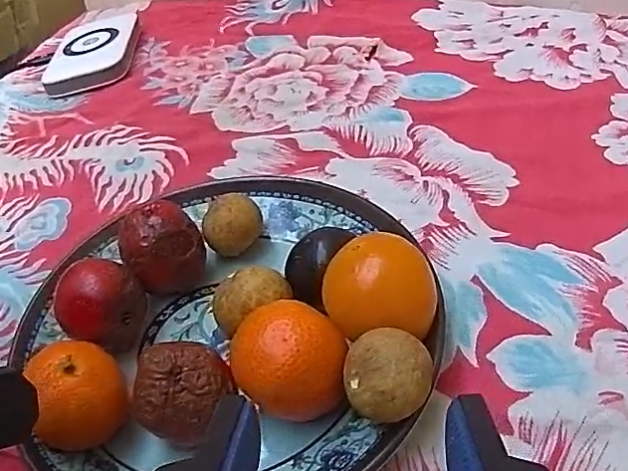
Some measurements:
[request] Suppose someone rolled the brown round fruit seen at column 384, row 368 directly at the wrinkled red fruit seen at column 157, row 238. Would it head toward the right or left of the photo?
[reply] Left.
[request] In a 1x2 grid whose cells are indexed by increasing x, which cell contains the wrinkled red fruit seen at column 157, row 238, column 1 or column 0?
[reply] Column 0.
